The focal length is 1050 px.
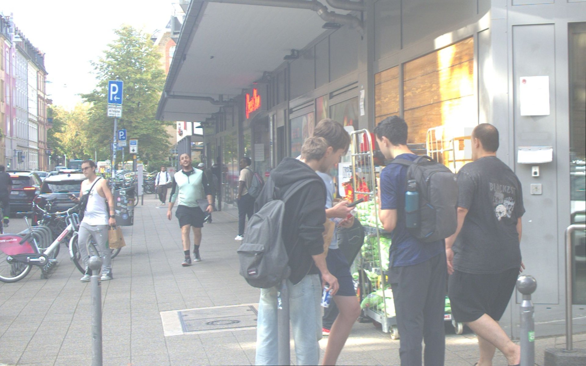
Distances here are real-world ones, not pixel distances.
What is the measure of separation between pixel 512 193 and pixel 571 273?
1674 millimetres

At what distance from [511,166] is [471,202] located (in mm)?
478

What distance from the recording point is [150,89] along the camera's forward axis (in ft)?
256

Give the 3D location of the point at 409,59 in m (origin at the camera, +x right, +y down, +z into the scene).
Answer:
(1.22, -1.23, 10.76)

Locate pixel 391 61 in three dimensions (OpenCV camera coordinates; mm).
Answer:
(1125, -1317, 11749)

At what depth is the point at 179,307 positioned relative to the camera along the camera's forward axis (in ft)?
37.7

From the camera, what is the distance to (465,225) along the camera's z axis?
603cm

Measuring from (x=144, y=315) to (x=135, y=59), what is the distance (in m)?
69.1

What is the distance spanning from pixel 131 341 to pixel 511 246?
13.3 ft

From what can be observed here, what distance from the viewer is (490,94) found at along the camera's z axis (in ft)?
27.6

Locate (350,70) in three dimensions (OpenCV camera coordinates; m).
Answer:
(0.80, -1.46, 14.17)

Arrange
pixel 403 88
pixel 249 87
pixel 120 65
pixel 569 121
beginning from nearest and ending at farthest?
pixel 569 121 → pixel 403 88 → pixel 249 87 → pixel 120 65

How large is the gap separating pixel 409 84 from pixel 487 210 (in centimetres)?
436

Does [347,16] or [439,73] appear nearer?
[439,73]

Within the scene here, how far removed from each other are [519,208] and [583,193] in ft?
5.05

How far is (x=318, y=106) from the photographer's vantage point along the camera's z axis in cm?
1707

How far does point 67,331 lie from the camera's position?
9.99 m

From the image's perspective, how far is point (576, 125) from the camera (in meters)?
7.97

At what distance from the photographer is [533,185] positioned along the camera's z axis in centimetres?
679

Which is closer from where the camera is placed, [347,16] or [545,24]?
[545,24]

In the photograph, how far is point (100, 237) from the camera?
14824mm

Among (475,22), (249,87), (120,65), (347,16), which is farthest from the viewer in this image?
(120,65)

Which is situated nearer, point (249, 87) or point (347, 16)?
point (347, 16)
